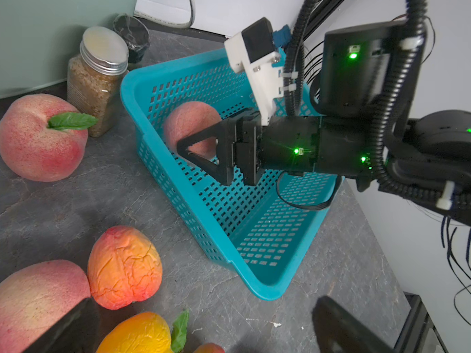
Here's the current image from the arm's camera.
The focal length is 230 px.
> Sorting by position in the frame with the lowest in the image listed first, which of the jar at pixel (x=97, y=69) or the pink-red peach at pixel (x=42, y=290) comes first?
the pink-red peach
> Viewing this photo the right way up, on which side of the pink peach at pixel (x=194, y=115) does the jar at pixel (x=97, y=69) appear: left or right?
left
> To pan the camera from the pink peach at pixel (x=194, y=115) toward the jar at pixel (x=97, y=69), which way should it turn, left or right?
left
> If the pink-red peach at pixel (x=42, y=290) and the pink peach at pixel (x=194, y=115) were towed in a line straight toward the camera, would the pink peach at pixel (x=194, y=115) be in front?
no
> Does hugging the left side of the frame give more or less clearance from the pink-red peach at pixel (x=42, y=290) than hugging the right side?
less
